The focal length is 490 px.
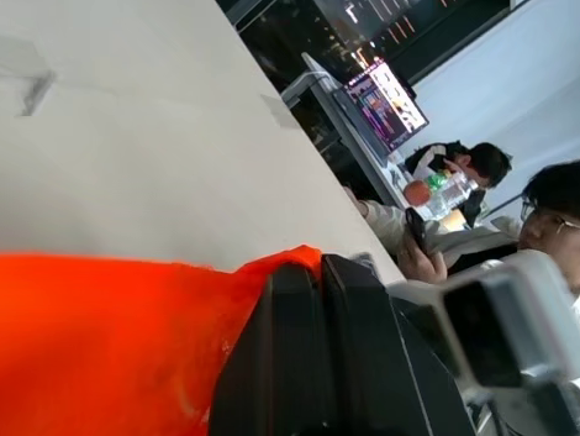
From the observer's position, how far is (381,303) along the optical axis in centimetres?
7.4

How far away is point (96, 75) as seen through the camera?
32.6 centimetres

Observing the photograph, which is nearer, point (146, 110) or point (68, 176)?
point (68, 176)

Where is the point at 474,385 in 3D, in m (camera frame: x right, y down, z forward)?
(0.071, 0.065, 0.188)

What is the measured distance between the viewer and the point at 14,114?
236 mm

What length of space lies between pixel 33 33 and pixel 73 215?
0.442 feet

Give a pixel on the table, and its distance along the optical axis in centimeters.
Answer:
[135, 124], 33.2 centimeters

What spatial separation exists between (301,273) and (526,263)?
13.5 cm

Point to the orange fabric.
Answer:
[25, 397]

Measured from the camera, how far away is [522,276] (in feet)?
0.61

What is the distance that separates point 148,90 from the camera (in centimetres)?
37.9

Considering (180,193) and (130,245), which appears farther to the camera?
(180,193)

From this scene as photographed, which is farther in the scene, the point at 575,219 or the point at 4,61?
the point at 575,219

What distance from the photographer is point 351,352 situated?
0.213ft

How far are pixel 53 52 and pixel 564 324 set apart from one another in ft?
1.01

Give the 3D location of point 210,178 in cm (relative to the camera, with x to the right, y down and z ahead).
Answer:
(-6.2, -3.1, 38.2)

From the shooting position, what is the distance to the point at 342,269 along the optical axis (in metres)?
0.09

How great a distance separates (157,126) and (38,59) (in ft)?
0.32

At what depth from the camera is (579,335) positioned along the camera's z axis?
0.590 ft
